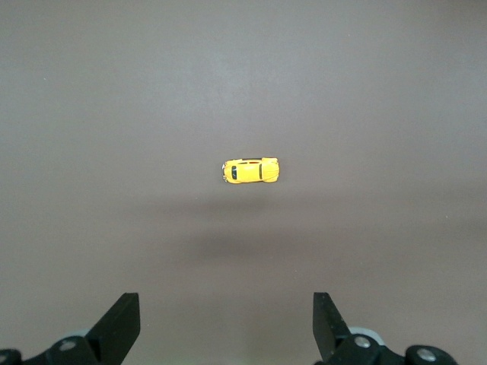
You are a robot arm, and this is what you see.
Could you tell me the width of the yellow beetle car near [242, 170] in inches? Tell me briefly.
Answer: Something like 1.8 inches.
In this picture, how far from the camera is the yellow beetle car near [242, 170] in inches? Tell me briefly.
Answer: 21.9 inches.
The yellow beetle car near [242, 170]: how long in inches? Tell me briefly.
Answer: Maybe 4.2 inches.
